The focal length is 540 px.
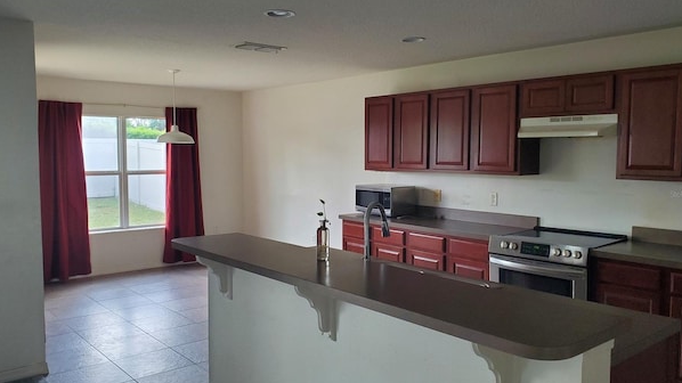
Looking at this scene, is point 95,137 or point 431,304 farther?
point 95,137

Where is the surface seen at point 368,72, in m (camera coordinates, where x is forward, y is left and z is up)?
(5.80, -0.30, 1.27)

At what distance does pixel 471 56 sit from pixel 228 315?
312 cm

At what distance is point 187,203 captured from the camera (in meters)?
7.55

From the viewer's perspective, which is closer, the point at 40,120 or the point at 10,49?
the point at 10,49

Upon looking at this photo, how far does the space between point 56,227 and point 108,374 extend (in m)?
3.22

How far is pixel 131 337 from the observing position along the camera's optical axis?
4.64 meters

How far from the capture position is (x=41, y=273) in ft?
12.5

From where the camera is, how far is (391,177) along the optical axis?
583 cm

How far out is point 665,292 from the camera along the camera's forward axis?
335 cm

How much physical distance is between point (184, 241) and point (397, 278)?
4.95 ft

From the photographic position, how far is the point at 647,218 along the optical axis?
3.92 meters

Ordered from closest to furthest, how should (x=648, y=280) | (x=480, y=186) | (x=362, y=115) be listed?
(x=648, y=280)
(x=480, y=186)
(x=362, y=115)

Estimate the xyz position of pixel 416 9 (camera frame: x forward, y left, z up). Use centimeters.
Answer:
(323, -45, 108)

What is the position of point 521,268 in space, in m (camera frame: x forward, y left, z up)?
(3.99, -1.33, -0.57)

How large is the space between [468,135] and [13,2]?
343 centimetres

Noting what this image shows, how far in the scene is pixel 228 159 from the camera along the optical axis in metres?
8.05

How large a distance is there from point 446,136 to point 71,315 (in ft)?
13.1

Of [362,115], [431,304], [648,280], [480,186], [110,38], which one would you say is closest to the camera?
[431,304]

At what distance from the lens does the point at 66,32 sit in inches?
155

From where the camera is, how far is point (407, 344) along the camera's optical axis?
213cm

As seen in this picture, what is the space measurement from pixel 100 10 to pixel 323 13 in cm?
136

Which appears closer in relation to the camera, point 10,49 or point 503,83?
point 10,49
